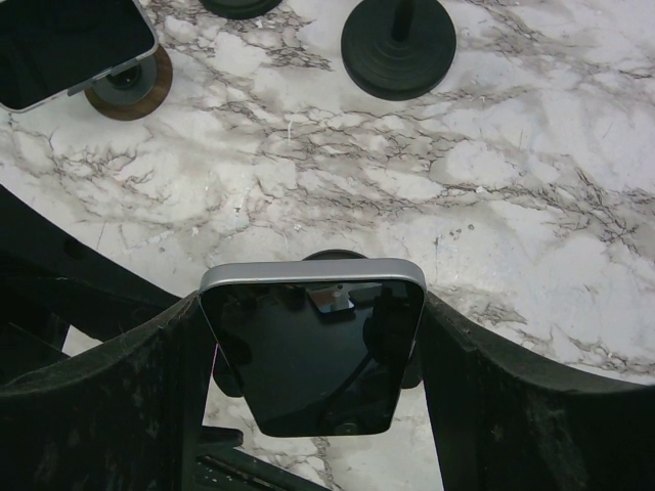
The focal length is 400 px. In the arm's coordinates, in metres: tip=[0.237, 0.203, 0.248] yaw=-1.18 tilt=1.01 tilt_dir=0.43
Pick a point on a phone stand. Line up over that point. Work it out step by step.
Phone stand: at (399, 43)
Where the gripper would land: (314, 300)
Error right in the picture ≈ 0.060 m
Error up in the picture ≈ 0.245 m
Picture right, in the arm's axes = (cos(yaw), sin(yaw)) = (cos(-1.18), sin(-1.18)) = (0.381, -0.925)
Picture up, in the arm's axes = (-sin(yaw), cos(yaw)) = (0.925, 0.381)
Move = error right × picture right + error up × picture up = 0.060 × (0.381, -0.925) + 0.245 × (0.925, 0.381) = (0.249, 0.038) m
Goal = tip + move = (0.237, 0.203) + (0.249, 0.038) = (0.486, 0.241) m
Length of the move = √(0.249² + 0.038²) = 0.252 m
Already lined up (within 0.02 m)? 0.252 ≥ 0.02, so no
